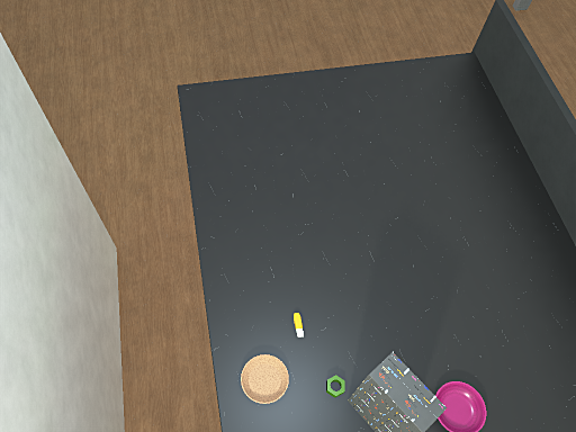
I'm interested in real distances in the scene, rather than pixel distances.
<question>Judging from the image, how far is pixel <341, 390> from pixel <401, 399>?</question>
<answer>~8 in.</answer>
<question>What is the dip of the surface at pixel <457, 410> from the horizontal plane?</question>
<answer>~0°.</answer>
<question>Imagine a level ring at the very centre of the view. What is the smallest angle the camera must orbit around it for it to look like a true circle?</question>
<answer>~30°.</answer>
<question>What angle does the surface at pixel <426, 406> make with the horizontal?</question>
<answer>~0°.</answer>
